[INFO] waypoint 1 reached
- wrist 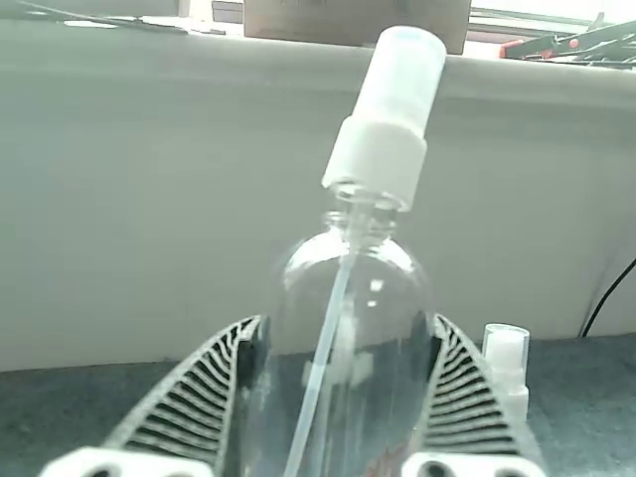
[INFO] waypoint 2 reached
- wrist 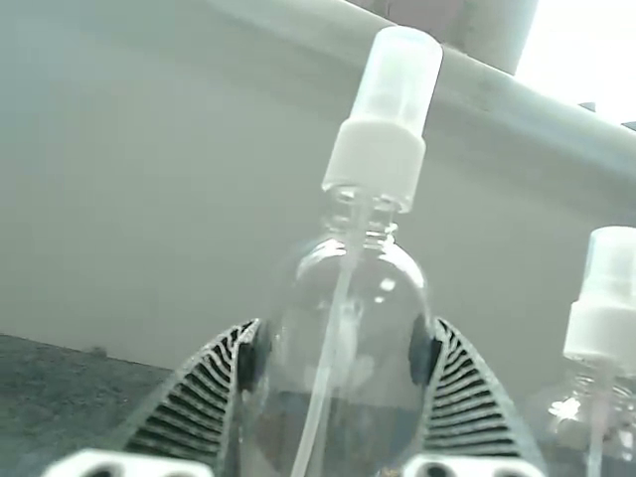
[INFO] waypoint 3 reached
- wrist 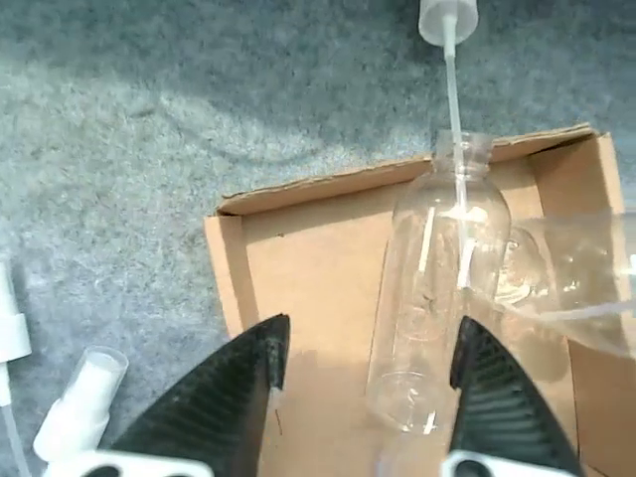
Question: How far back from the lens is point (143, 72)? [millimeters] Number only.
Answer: 190

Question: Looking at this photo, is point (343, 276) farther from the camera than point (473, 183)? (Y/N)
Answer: Y

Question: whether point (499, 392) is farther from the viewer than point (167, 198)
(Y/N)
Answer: N

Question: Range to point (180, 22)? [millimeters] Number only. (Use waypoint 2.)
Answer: 399

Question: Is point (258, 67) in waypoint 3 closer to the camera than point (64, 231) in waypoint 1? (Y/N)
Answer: Y

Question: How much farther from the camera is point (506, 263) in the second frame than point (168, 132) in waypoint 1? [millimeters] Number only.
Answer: 155

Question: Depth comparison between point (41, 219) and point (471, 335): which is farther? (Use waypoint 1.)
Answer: point (471, 335)

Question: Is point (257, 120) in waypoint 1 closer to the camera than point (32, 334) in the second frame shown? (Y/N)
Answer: Y

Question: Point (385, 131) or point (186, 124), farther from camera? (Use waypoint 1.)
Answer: point (186, 124)

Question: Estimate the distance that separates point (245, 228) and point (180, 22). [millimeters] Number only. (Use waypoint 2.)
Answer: 194

